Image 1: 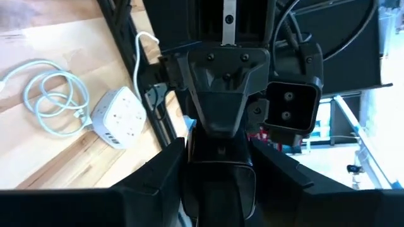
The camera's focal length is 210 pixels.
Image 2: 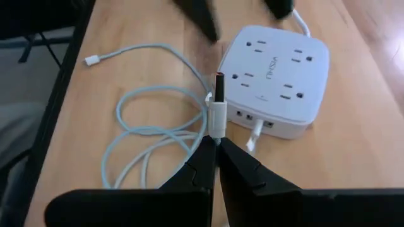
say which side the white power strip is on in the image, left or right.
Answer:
Right.
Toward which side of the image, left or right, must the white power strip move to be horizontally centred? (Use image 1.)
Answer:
Right.
